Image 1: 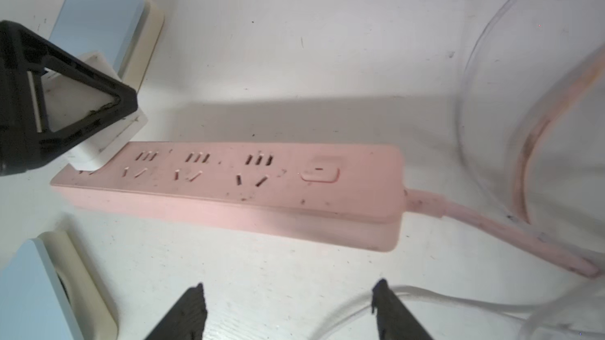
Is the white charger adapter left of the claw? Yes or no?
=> Yes
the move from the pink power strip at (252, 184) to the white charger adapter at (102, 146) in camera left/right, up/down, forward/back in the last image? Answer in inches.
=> 4.1 inches to the left, 0.7 inches up, 1.5 inches forward
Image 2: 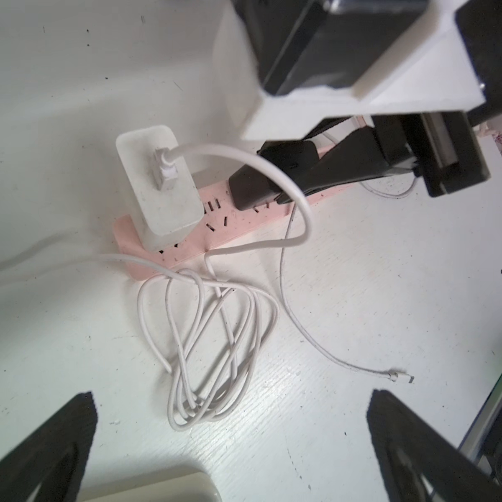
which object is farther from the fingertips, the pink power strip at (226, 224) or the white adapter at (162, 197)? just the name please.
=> The pink power strip
